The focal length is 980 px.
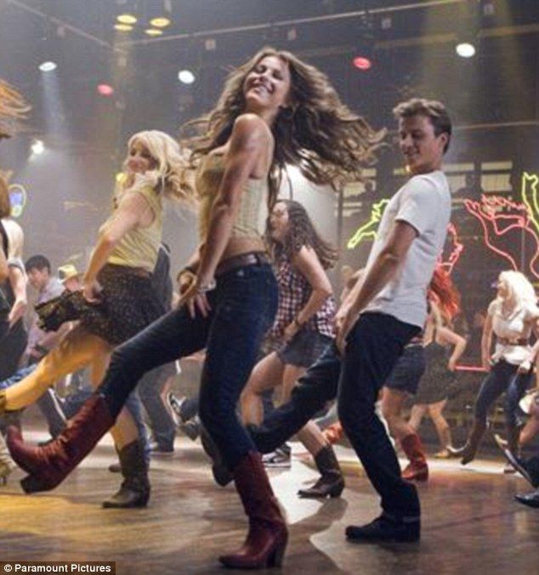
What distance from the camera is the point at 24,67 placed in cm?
1292

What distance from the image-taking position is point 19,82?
13.3 metres

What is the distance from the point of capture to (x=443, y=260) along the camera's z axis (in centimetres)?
1323

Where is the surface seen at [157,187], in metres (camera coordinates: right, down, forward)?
(-0.44, -0.39, 3.85)

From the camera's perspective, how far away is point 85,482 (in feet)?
14.8

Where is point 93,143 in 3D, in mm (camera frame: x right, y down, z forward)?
(-2715, -2222, 15172)

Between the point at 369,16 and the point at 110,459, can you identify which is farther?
the point at 369,16

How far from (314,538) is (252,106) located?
54.1 inches

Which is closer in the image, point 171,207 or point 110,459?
point 110,459

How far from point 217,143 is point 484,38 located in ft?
33.9

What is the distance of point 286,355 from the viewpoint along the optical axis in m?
5.01

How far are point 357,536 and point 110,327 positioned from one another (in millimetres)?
1258

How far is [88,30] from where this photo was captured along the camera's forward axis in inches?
494

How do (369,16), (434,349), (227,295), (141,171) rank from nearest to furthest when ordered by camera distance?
1. (227,295)
2. (141,171)
3. (434,349)
4. (369,16)

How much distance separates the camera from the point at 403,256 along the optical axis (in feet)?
9.98

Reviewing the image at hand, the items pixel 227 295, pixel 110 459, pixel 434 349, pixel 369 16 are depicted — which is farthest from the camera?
pixel 369 16

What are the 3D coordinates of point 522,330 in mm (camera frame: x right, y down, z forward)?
(1682, 288, 6523)

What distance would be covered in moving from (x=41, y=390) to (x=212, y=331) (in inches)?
49.8

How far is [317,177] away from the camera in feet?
10.7

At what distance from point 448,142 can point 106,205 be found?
13.0 metres

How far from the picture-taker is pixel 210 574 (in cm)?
248

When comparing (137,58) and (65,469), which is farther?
(137,58)

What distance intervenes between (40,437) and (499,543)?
4.83 meters
